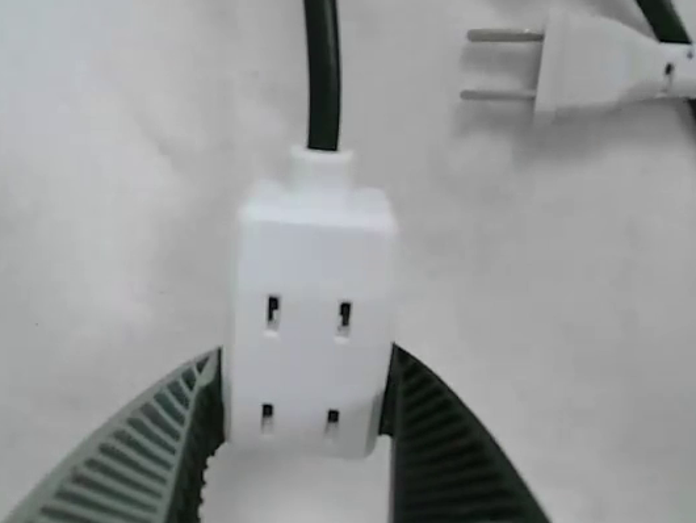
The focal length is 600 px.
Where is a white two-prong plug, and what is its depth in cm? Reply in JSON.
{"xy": [599, 66], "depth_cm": 11.9}
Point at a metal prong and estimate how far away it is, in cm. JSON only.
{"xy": [479, 36], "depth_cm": 12.0}
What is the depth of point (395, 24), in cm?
12.3
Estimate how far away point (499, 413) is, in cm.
13.8
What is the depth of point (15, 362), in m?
0.15
